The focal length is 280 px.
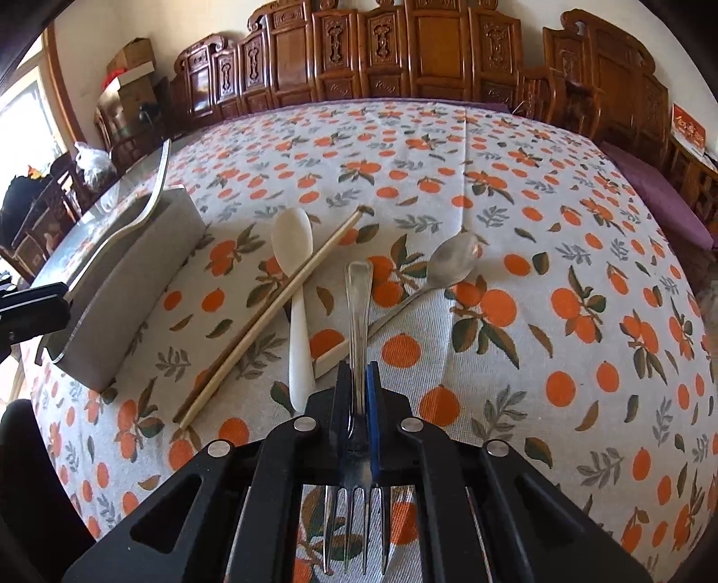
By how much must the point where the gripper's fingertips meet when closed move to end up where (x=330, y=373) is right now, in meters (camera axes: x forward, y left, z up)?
(0.018, 0.016, -0.002)

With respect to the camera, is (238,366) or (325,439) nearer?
(325,439)

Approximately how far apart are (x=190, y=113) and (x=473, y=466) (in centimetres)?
215.7

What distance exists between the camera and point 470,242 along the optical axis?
168 millimetres

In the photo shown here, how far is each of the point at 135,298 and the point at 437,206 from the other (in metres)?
0.274

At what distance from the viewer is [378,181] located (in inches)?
10.30

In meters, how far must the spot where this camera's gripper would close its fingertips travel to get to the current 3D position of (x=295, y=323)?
0.055

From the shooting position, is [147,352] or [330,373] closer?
[330,373]

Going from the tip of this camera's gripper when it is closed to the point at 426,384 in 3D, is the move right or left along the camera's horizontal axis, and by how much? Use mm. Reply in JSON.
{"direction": "right", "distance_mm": 35}

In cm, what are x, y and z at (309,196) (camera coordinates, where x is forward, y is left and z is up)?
(26.0, 4.8, 10.6)

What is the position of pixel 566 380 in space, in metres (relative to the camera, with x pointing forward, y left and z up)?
(0.121, -0.120, -0.045)

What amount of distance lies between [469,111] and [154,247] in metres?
0.572

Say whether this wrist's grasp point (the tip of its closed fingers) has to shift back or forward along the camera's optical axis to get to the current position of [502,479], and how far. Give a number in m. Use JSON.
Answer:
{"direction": "back", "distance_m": 0.077}

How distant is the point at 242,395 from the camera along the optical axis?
5.65 inches

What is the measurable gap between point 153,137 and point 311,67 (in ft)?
3.865

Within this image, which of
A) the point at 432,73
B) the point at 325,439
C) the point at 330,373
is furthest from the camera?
the point at 432,73

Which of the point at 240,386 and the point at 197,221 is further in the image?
the point at 197,221

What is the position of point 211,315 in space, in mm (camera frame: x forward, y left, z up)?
(183, 107, -10)

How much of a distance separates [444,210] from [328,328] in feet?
0.471

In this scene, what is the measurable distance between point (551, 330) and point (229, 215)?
1.005 ft

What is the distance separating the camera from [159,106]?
3.902 feet

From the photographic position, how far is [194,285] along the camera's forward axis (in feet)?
0.676

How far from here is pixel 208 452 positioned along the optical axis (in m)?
0.064

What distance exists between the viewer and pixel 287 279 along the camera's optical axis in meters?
0.181

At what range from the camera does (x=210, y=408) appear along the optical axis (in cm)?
14.0

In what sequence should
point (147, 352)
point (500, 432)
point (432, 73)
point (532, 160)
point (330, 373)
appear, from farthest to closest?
point (432, 73) → point (532, 160) → point (147, 352) → point (330, 373) → point (500, 432)

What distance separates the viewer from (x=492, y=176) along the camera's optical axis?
0.253 metres
